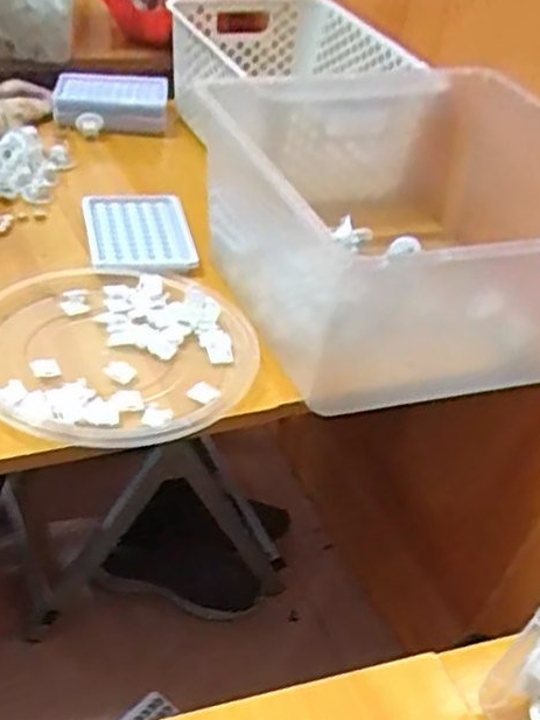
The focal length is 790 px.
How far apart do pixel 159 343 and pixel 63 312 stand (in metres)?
0.09

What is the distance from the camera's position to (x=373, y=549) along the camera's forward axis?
118.2cm

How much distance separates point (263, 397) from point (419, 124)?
15.25 inches

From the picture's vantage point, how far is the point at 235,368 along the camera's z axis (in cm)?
65.7

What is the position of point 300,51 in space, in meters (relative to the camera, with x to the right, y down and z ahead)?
(0.027, -0.373, 1.161)

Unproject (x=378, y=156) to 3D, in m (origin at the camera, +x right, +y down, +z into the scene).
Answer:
(0.102, -0.190, 0.899)

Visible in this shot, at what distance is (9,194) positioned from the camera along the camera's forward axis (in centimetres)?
86.0

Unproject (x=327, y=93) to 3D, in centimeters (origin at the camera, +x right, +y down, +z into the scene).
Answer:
(4.6, -23.5, 84.4)

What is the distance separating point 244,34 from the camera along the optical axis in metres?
1.14

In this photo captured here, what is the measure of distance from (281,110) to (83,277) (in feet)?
0.81

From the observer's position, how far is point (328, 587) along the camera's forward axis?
1114mm

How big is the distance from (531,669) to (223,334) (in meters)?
0.37

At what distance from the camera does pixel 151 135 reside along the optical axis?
105.1cm

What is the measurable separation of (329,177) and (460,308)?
22.9 centimetres

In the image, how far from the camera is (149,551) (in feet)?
3.32

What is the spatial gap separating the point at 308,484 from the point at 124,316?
63.2 centimetres

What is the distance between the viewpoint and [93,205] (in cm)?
84.2

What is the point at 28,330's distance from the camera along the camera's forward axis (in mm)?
652
